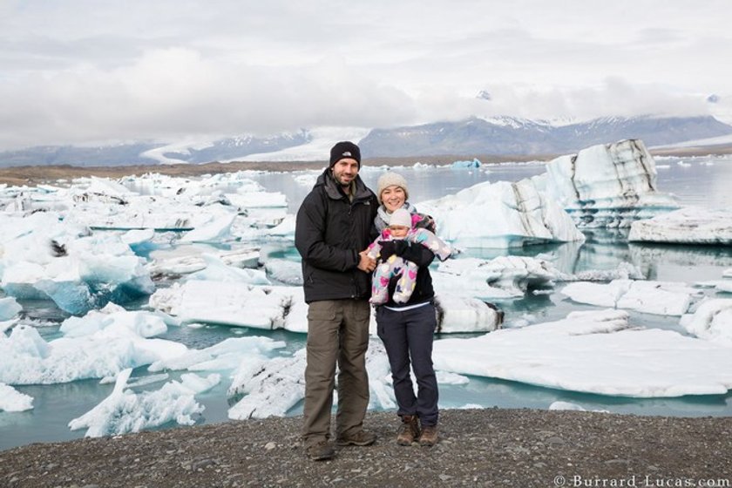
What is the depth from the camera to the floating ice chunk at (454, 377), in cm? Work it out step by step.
Edges: (436, 377), (469, 379)
Actual span across the line of sight ≈ 37.0 cm
Span in the image = sqrt((469 - 436)^2 + (379 - 377)^2) = 33 px
Focal length ≈ 650 px
Depth = focal length * actual span / span in the image = 650 * 37.0 / 33 = 728.8 cm
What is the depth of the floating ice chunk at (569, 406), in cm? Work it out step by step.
Edges: (548, 408), (585, 409)
Actual span across the line of sight ≈ 34.9 cm
Span in the image = sqrt((585 - 548)^2 + (409 - 408)^2) = 37 px
Depth = focal length * actual span / span in the image = 650 * 34.9 / 37 = 613.1 cm
